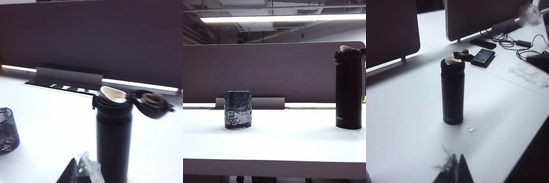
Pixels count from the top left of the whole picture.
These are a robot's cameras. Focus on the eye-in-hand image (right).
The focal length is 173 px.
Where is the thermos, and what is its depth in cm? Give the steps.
Position in the image: (452, 91)
Opposite edges: (441, 90), (464, 90)
Size in the image = 464 - 441 = 23 px
True size ~ 6.0 cm
Depth = focal length * true size / size in the image = 173 * 6.0 / 23 = 45.1 cm
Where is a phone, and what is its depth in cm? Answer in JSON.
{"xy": [482, 56], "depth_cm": 87.9}
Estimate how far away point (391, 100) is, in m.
0.607
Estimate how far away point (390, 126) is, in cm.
51.2
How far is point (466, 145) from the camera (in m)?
0.473
